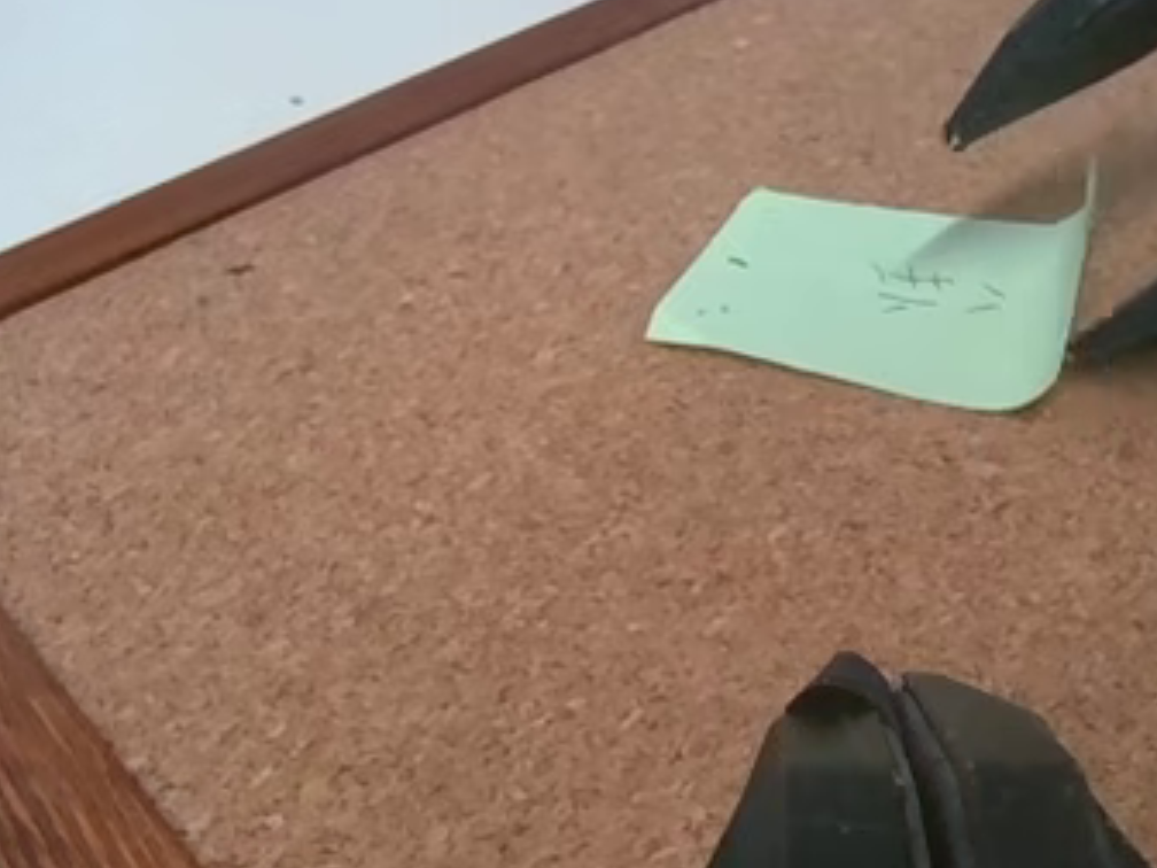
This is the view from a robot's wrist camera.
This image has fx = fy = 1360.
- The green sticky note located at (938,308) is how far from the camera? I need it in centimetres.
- Roughly 22.4 centimetres.
